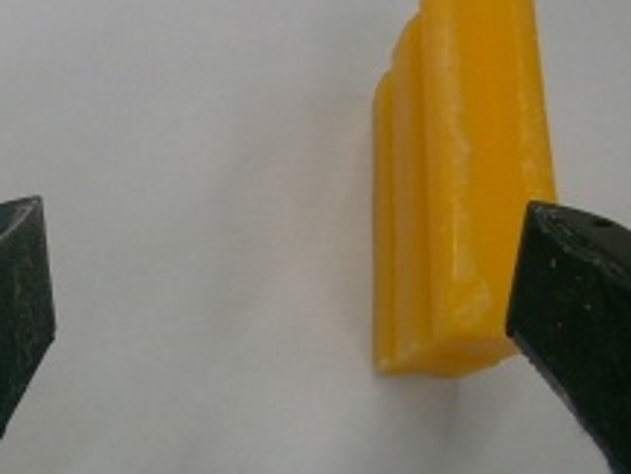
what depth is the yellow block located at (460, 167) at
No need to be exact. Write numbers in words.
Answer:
one hundred sixty-three millimetres
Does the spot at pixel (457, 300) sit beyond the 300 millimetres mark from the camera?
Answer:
no
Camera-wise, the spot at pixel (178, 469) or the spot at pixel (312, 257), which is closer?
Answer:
the spot at pixel (178, 469)
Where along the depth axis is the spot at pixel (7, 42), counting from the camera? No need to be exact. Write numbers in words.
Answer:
two hundred thirty-three millimetres
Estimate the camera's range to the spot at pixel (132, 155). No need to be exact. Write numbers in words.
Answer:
two hundred twenty-four millimetres
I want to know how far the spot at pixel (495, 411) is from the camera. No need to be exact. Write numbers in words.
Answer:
two hundred eleven millimetres
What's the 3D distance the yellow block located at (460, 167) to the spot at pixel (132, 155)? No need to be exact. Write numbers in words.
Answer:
one hundred twenty millimetres
